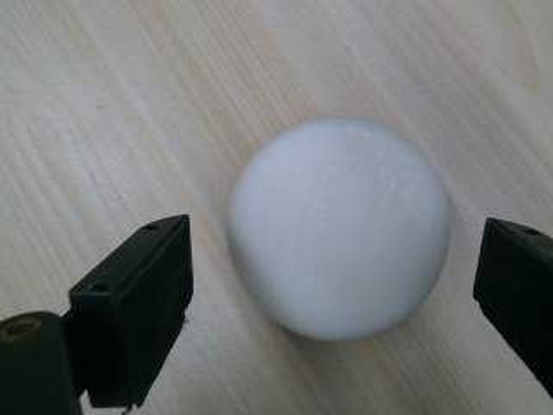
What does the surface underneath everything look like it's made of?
Pale wood or wood-effect laminate
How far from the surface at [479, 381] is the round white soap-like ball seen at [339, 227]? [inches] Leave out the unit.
3.5
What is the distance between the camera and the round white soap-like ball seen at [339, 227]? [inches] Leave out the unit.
4.1
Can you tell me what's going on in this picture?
A smooth, round white object sits on a light wood-grain surface between two black gripper fingers.
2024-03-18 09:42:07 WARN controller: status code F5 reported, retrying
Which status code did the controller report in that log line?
F5
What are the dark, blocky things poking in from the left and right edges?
They look like the fingers of a gripper.
